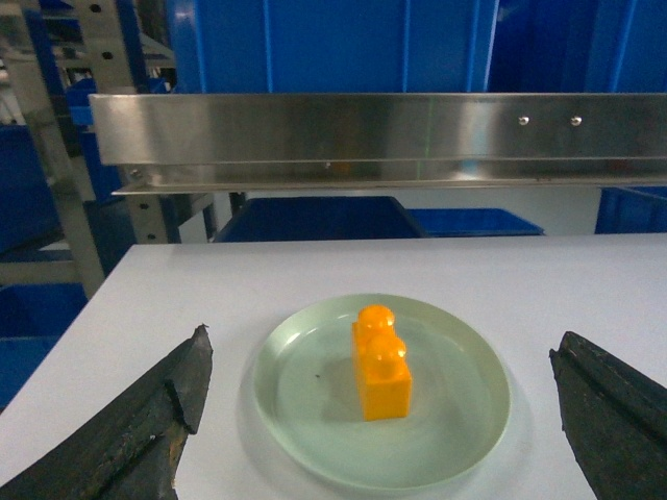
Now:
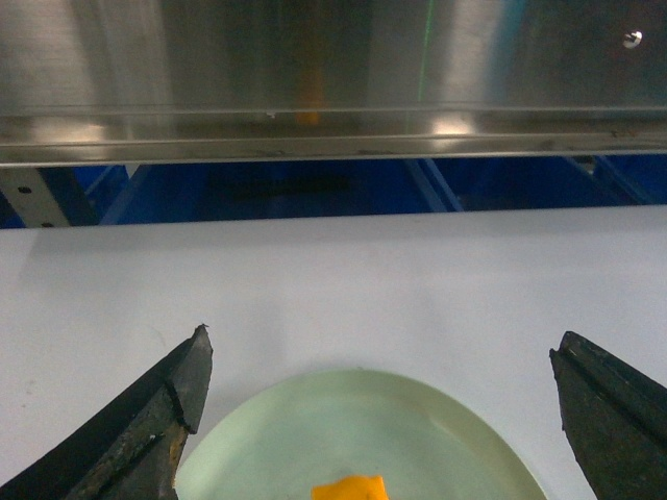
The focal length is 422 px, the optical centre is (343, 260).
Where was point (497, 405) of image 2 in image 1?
[471, 320]
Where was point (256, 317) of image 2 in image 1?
[316, 280]
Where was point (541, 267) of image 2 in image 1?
[506, 258]
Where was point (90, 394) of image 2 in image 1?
[217, 313]
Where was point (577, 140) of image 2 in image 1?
[516, 173]
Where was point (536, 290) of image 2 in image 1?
[501, 269]
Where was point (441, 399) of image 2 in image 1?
[433, 308]
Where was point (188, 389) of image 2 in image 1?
on the gripper
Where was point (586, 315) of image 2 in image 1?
[535, 281]
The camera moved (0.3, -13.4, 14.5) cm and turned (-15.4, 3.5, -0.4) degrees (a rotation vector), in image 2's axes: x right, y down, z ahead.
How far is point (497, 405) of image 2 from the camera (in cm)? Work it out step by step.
Same point in image 1: (471, 320)
Lens distortion: small
Corrected for the turn = (471, 320) rotated by (15.4, -3.5, 0.4) degrees = (443, 207)
Parallax in y = 207 - 405 = -198 px
Pixels from centre = 207 - 260 = -53 px
Depth = (focal length * move down - pixels from centre * move ahead) / parallax = (422 * (-13.4) - (-53) * 14.5) / (-198) = (-5654.8 - (-768.5)) / (-198) = -4886.3 / (-198) = 24.7 cm
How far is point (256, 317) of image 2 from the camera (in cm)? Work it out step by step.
Same point in image 1: (316, 280)
Lens distortion: small
Corrected for the turn = (316, 280) rotated by (15.4, -3.5, 0.4) degrees = (289, 164)
Parallax in y = 164 - 317 = -153 px
Pixels from centre = 164 - 260 = -96 px
Depth = (focal length * move down - pixels from centre * move ahead) / parallax = (422 * (-13.4) - (-96) * 14.5) / (-153) = (-5654.8 - (-1392)) / (-153) = -4262.8 / (-153) = 27.9 cm
